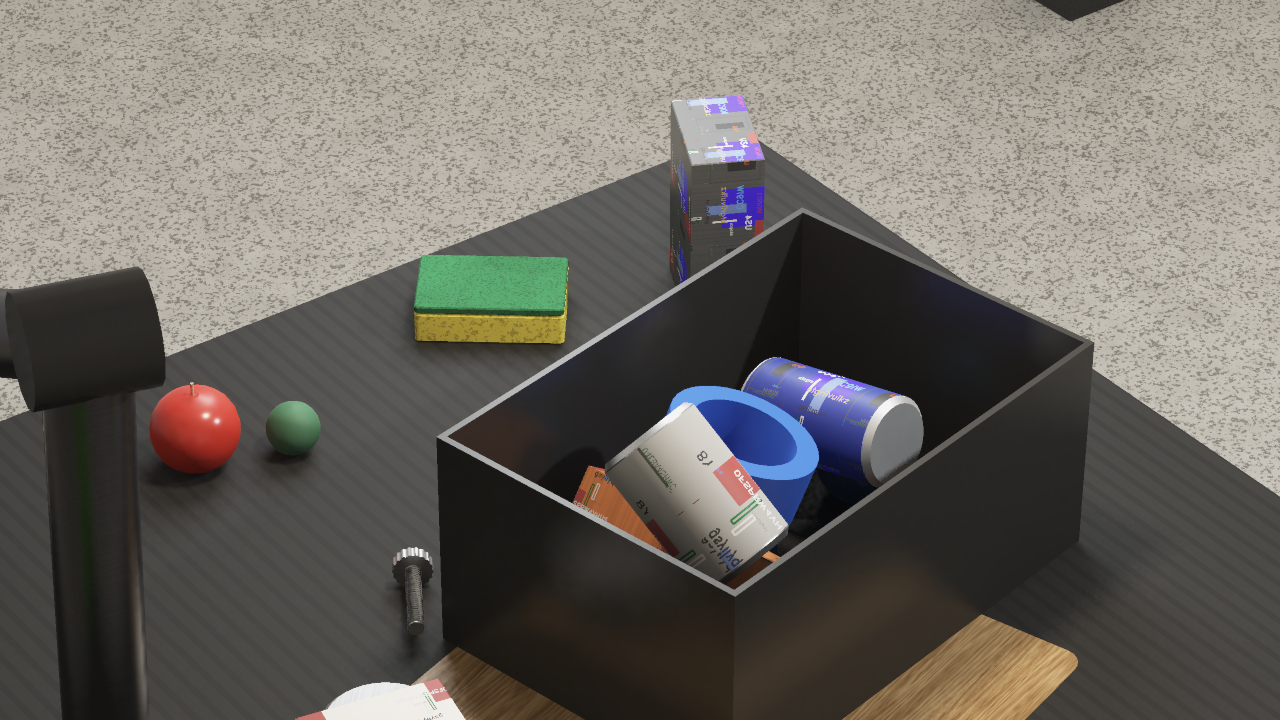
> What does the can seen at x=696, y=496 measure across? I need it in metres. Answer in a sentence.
Measured across, the can seen at x=696, y=496 comes to 0.07 m.
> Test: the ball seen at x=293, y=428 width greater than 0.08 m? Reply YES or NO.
NO
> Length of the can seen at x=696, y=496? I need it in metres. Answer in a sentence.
The longest visible dimension of the can seen at x=696, y=496 is 0.11 m.
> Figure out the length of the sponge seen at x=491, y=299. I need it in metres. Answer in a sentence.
Measured along its longest side, the sponge seen at x=491, y=299 is about 0.12 m.
